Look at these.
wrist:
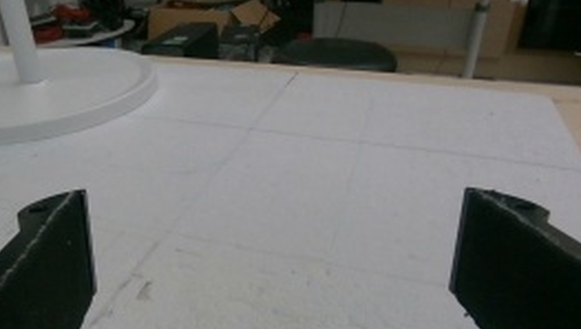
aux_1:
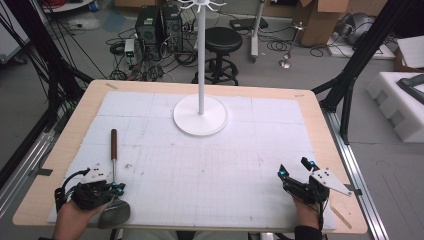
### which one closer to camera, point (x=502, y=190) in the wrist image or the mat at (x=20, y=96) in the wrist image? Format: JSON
{"result": "point (x=502, y=190) in the wrist image"}

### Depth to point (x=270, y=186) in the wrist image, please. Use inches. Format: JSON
{"result_in": 10.2}

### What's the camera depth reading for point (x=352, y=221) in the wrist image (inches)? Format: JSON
{"result_in": 9.2}

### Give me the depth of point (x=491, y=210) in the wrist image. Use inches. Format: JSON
{"result_in": 3.7}

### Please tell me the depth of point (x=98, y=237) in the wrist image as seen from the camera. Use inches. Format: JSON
{"result_in": 8.4}

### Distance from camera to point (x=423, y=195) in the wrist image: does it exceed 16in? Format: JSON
{"result": false}

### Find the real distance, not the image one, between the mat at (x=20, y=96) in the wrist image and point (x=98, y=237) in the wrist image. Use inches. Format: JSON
{"result_in": 7.8}

